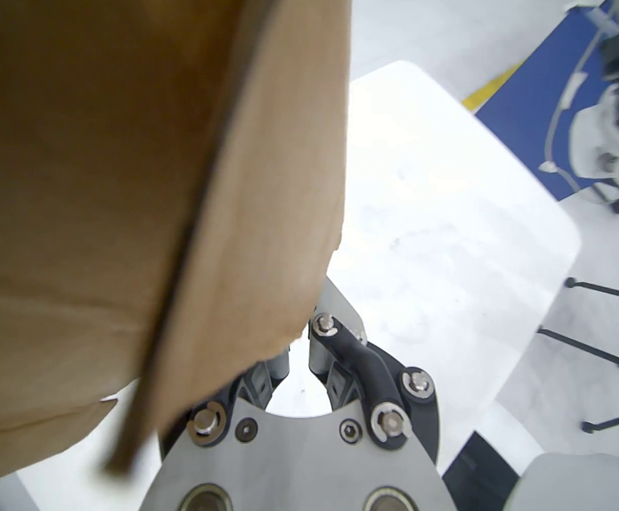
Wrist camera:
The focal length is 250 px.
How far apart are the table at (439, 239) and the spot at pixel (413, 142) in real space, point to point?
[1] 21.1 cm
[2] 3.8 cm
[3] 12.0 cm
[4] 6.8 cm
1
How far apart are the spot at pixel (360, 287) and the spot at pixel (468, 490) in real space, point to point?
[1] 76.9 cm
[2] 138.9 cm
1
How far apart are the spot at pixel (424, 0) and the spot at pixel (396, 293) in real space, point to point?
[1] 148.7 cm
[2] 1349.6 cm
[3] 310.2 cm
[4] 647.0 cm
3
